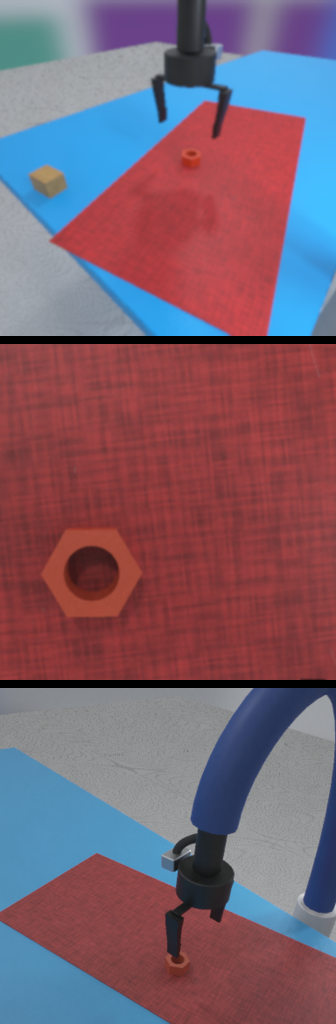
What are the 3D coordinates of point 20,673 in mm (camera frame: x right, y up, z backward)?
(-72, -79, -195)

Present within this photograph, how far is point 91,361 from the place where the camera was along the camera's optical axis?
0.199 metres

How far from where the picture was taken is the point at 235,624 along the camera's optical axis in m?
0.211

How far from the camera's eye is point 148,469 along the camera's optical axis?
0.203 m

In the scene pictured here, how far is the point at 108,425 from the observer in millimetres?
200

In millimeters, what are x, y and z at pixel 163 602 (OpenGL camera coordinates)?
(-2, -45, -206)

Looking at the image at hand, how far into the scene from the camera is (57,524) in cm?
19.7

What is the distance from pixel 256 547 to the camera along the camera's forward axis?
21.2 centimetres

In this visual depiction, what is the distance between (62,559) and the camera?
0.178m

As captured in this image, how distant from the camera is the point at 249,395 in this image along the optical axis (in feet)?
0.691

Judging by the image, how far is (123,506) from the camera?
7.95 inches

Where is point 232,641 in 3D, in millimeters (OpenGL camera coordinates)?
(32, -64, -211)
